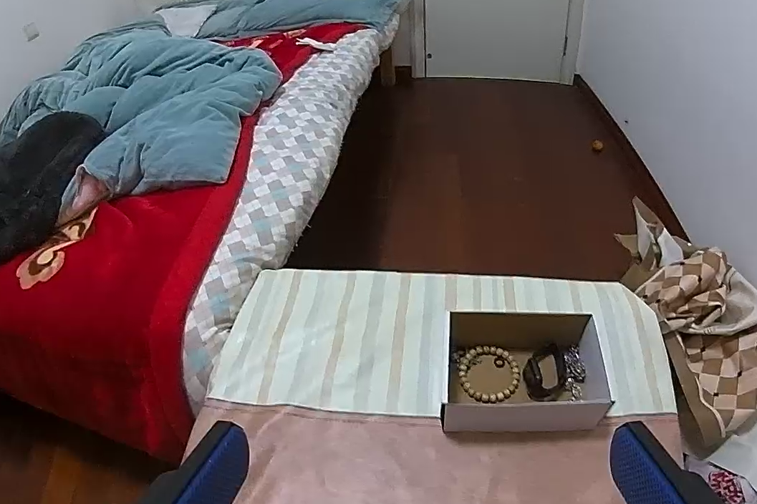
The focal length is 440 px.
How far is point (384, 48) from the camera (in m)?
1.548
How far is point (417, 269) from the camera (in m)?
1.267
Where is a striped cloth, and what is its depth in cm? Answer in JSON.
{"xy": [326, 341], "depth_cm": 55.5}
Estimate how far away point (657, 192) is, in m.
1.443
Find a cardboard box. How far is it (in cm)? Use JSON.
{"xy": [521, 334], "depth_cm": 52.4}
